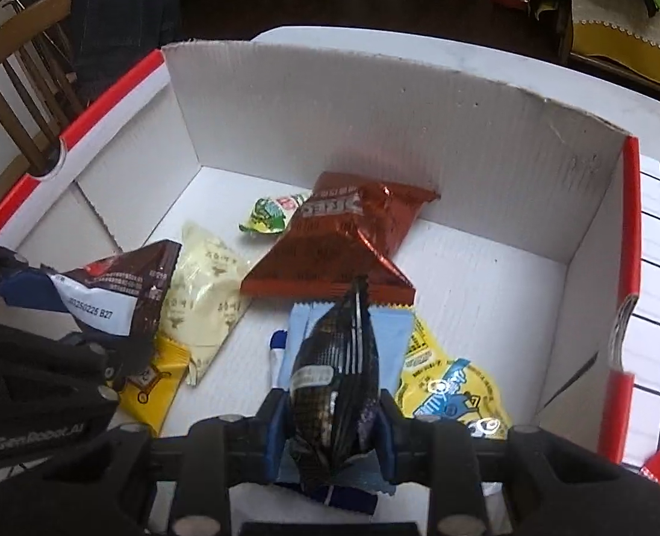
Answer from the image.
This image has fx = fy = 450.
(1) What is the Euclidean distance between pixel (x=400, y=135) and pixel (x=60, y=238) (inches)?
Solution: Approx. 7.9in.
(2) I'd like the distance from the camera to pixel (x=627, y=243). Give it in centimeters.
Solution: Approx. 13.8cm.
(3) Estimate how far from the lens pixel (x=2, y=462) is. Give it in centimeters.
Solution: Approx. 8.4cm.
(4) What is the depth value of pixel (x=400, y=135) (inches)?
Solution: Approx. 9.4in.
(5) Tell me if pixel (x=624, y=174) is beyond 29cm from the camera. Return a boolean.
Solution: False
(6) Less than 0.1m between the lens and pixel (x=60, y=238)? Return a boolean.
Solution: False
